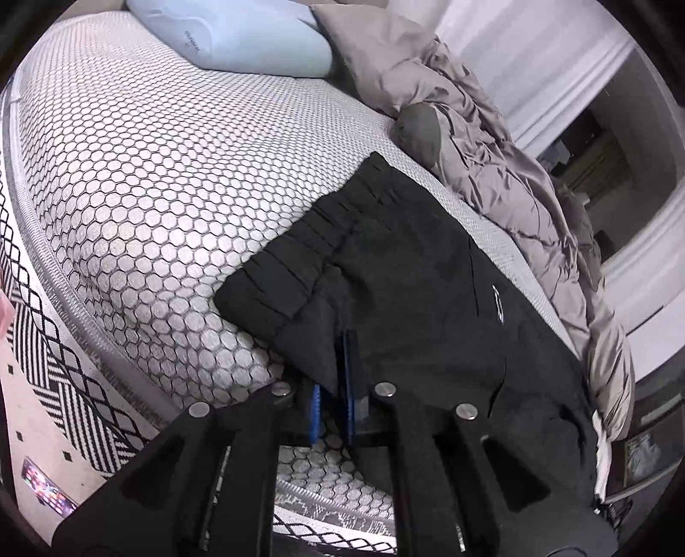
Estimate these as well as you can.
line length the rumpled grey duvet at (492, 142) to the point at (538, 139) (cm): 142
which farther the point at (413, 97) or the point at (465, 415): point at (413, 97)
camera depth of the point at (221, 438) (cm): 7
depth at the rumpled grey duvet at (492, 142) (cm): 68
